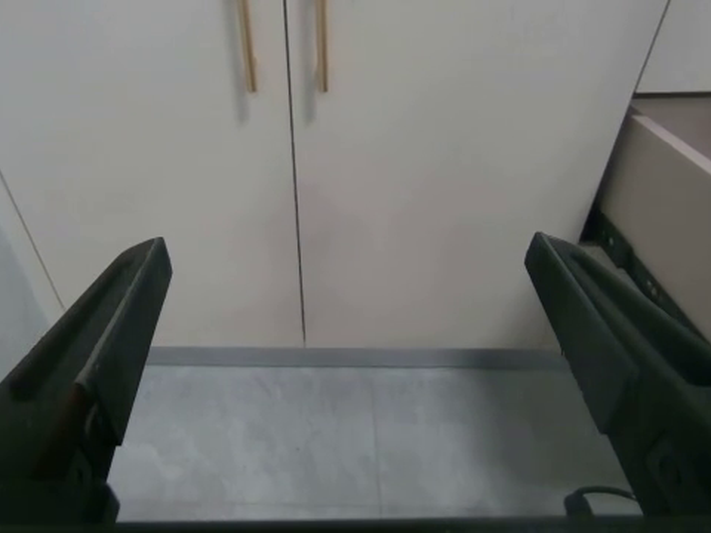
1. I'd like the distance from the camera to the spot at x=144, y=123. Answer in centimeters.
58.6 centimeters
2. Does the gap between the lens and the spot at x=467, y=105 exceed 24 centimeters? True or false?
True
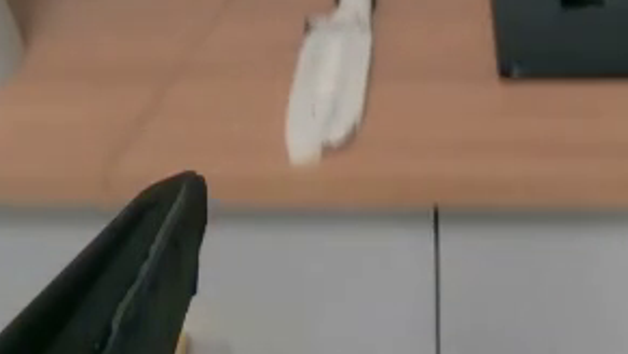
3. I'd like the distance from the camera to the spot at x=55, y=229. Answer in centimeters.
40.1 centimeters
4. Does the gap between the lens and the spot at x=333, y=316 exceed 60 centimeters? True or false?
False
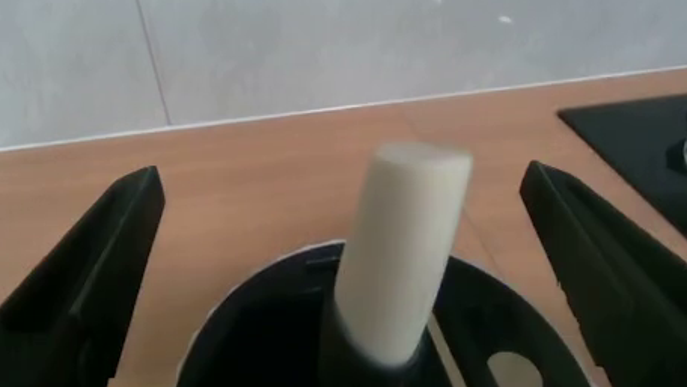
5. I'd like the distance from the camera to the spot at x=636, y=8. Answer in centimeters.
70.3 centimeters
6. Does the gap between the lens and the spot at x=285, y=163 exceed 100 centimeters? True or false?
False
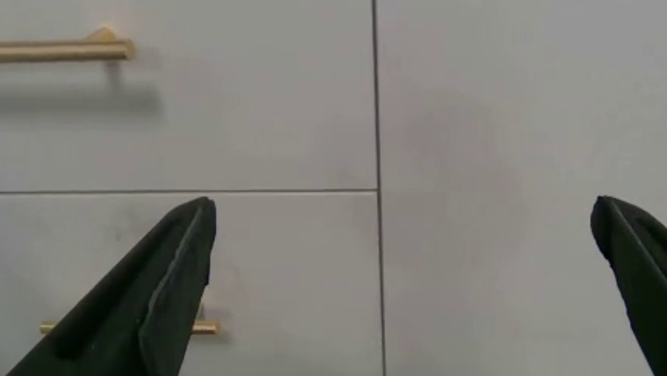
7. I'd like the distance from the camera to the spot at x=450, y=347. Answer in centimeters.
43.8 centimeters
8. Does the gap between the lens and the spot at x=561, y=146 exceed 80 centimeters? True or false?
False
